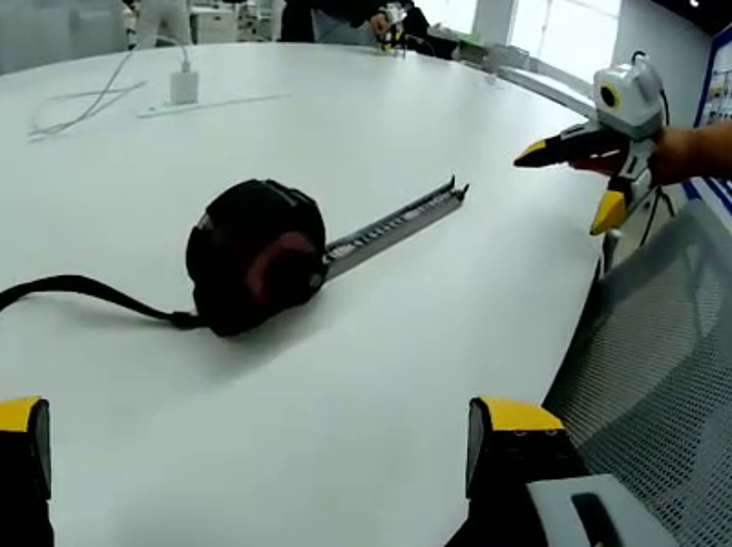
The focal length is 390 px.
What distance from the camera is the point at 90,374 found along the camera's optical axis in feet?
0.565

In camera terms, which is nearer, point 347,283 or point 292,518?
point 292,518

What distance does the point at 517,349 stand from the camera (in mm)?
282

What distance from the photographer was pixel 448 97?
3.069 feet

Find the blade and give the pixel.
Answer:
(395, 228)

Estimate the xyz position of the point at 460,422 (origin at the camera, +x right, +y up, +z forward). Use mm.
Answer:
(62, -91, 222)

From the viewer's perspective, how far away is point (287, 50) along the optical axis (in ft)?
3.492

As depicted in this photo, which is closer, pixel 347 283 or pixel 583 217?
pixel 347 283

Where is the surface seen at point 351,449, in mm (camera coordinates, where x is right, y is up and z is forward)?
(-3, -95, 193)

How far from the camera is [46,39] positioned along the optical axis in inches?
24.44

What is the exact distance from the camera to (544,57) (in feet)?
14.161

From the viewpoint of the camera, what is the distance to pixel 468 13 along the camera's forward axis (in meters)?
4.634

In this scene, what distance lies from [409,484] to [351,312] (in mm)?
127

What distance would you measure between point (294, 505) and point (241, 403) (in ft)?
0.212

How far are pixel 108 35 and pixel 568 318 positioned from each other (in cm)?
122.4

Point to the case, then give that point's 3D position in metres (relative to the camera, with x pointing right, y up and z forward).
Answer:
(256, 256), at (-0.056, 0.009, 0.192)

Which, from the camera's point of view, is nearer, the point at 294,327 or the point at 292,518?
the point at 292,518

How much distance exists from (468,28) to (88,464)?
6126mm

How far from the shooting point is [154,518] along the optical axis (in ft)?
0.433
